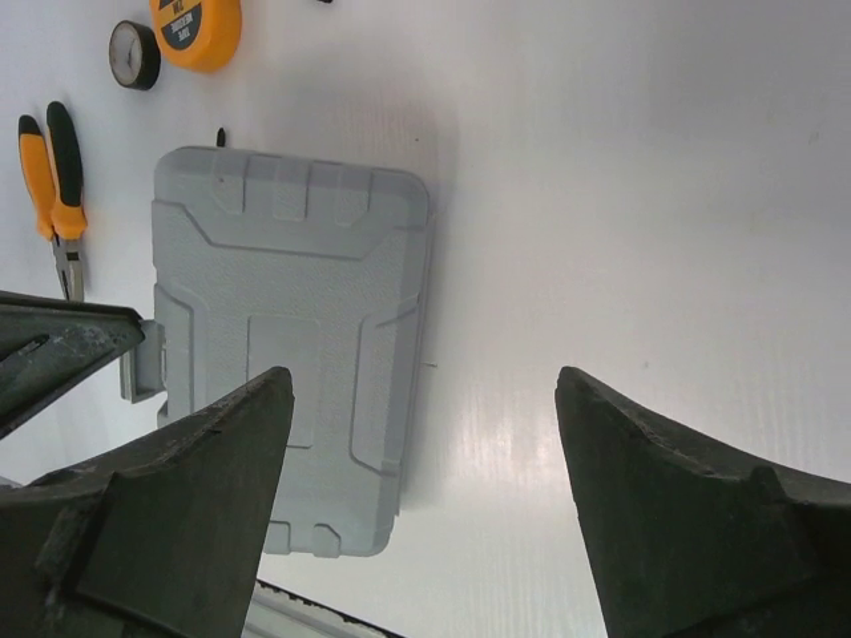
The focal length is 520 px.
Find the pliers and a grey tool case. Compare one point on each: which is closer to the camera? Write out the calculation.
Pliers: pixel (55, 186), depth ≈ 43.5 cm
Grey tool case: pixel (290, 259), depth ≈ 22.7 cm
Compare the depths: 22.7 < 43.5
Answer: grey tool case
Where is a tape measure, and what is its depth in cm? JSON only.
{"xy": [200, 32], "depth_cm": 29.7}
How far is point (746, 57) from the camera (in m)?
0.183
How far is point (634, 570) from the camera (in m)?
0.095
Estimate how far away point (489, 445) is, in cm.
26.5
